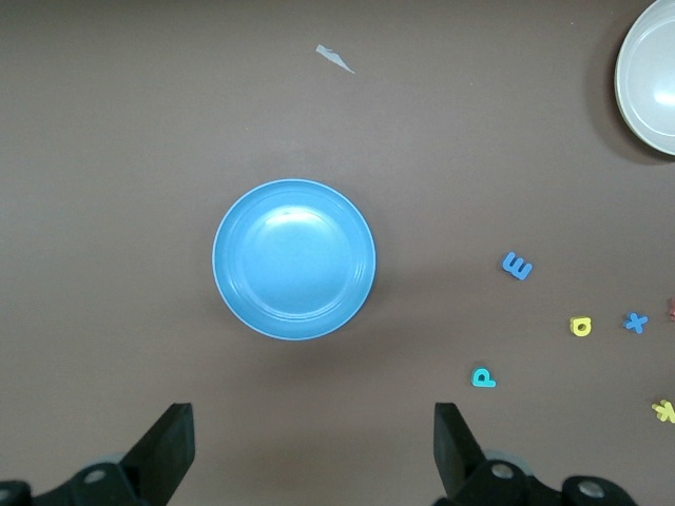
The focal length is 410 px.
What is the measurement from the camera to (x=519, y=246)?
526mm

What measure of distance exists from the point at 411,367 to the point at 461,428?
1.397 feet

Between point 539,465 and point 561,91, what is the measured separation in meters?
0.500

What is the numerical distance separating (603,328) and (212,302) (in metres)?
0.518

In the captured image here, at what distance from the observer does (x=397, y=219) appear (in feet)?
1.696

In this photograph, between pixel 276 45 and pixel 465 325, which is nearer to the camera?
pixel 276 45

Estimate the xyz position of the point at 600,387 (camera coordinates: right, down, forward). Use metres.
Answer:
(0.354, 0.177, 0.552)

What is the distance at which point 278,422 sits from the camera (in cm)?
54.3

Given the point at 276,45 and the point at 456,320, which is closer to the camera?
the point at 276,45

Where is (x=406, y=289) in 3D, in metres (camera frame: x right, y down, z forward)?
(0.085, 0.041, 0.528)

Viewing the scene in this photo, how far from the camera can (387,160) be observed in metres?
0.508

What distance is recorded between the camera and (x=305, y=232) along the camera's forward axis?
0.509 m

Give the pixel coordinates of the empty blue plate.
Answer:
(293, 258)

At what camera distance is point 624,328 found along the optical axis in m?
0.543

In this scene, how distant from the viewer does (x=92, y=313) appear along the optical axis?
519 millimetres

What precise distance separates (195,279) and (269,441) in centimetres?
23.7

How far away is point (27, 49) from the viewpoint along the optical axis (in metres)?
0.480
